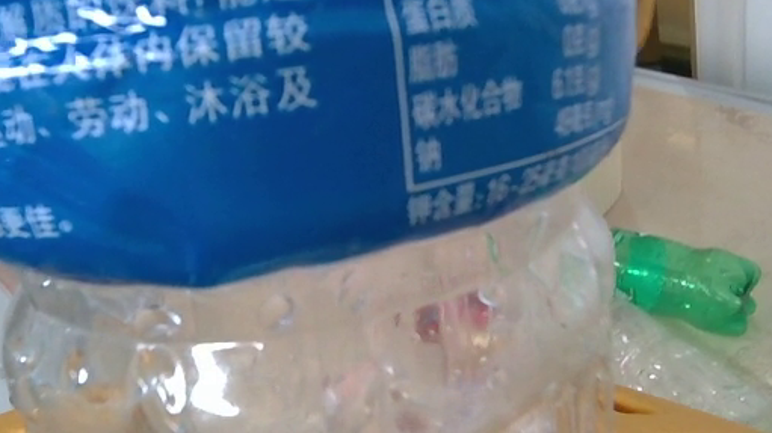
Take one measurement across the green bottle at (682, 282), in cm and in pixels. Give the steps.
Real size: about 5.4 cm
Opposite edges: (675, 317), (689, 248)
Size in the image = sqrt((689 - 675)^2 + (317 - 248)^2) = 70 px
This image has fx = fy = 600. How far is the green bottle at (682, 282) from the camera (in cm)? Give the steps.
Depth = focal length * real size / size in the image = 600 * 5.4 / 70 = 46.3 cm
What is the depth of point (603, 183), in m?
0.57
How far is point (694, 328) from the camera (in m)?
0.45
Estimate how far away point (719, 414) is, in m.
0.40
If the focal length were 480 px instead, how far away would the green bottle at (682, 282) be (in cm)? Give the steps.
Depth = focal length * real size / size in the image = 480 * 5.4 / 70 = 37.0 cm
